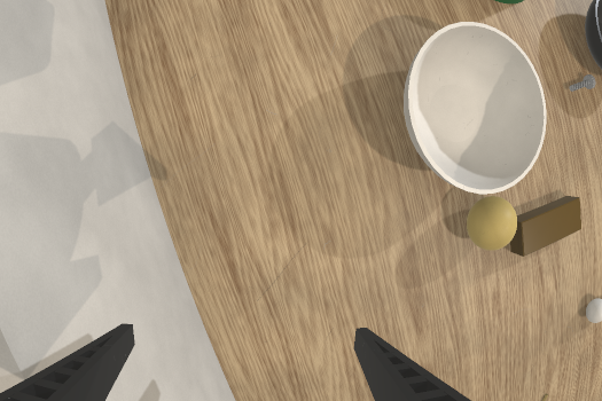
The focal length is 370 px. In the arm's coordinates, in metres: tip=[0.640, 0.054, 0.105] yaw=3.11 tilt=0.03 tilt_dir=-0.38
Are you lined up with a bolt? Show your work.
Bolt: at (586, 83)
Where the gripper would land: (256, 242)
Offset right in the picture ≈ 0.323 m
Offset up in the picture ≈ 0.141 m
Picture right, in the arm's axes = (cos(yaw), sin(yaw)) = (cos(3.11), sin(3.11)) = (-1.000, 0.032)
Picture up, in the arm's axes = (-sin(yaw), cos(yaw)) = (-0.032, -1.000)
Move = offset right × picture right + offset up × picture up = 0.323 × (-1.000, 0.032) + 0.141 × (-0.032, -1.000) = (-0.328, -0.131) m
New position = tip + move = (0.640, 0.054) + (-0.328, -0.131) = (0.312, -0.077) m
Length of the move = √((-0.328)² + (-0.131)²) = 0.353 m
Lined up (within 0.02 m)? 0.353 ≥ 0.02, so no
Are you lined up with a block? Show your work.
Block: at (546, 225)
Where the gripper would land: (256, 242)
Offset right in the picture ≈ 0.250 m
Offset up in the picture ≈ 0.009 m
Picture right, in the arm's axes = (cos(yaw), sin(yaw)) = (cos(3.11), sin(3.11)) = (-1.000, 0.032)
Picture up, in the arm's axes = (-sin(yaw), cos(yaw)) = (-0.032, -1.000)
Move = offset right × picture right + offset up × picture up = 0.250 × (-1.000, 0.032) + 0.009 × (-0.032, -1.000) = (-0.250, -0.001) m
New position = tip + move = (0.640, 0.054) + (-0.250, -0.001) = (0.390, 0.053) m
Length of the move = √((-0.250)² + (-0.001)²) = 0.250 m
Lined up (within 0.02 m)? 0.250 ≥ 0.02, so no
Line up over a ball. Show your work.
Ball: at (491, 222)
Where the gripper would land: (256, 242)
Offset right in the picture ≈ 0.173 m
Offset up in the picture ≈ 0.018 m
Picture right, in the arm's axes = (cos(yaw), sin(yaw)) = (cos(3.11), sin(3.11)) = (-1.000, 0.032)
Picture up, in the arm's axes = (-sin(yaw), cos(yaw)) = (-0.032, -1.000)
Move = offset right × picture right + offset up × picture up = 0.173 × (-1.000, 0.032) + 0.018 × (-0.032, -1.000) = (-0.174, -0.012) m
New position = tip + move = (0.640, 0.054) + (-0.174, -0.012) = (0.466, 0.042) m
Length of the move = √((-0.174)² + (-0.012)²) = 0.174 m
Already lined up (within 0.02 m)? 0.174 ≥ 0.02, so no
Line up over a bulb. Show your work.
Bulb: at (599, 309)
Where the gripper would land: (256, 242)
Offset right in the picture ≈ 0.356 m
Offset up in the picture ≈ -0.088 m
Picture right, in the arm's axes = (cos(yaw), sin(yaw)) = (cos(3.11), sin(3.11)) = (-1.000, 0.032)
Picture up, in the arm's axes = (-sin(yaw), cos(yaw)) = (-0.032, -1.000)
Move = offset right × picture right + offset up × picture up = 0.356 × (-1.000, 0.032) + (-0.088) × (-0.032, -1.000) = (-0.353, 0.099) m
New position = tip + move = (0.640, 0.054) + (-0.353, 0.099) = (0.287, 0.153) m
Length of the move = √((-0.353)² + 0.099²) = 0.367 m
Already lined up (within 0.02 m)? 0.367 ≥ 0.02, so no
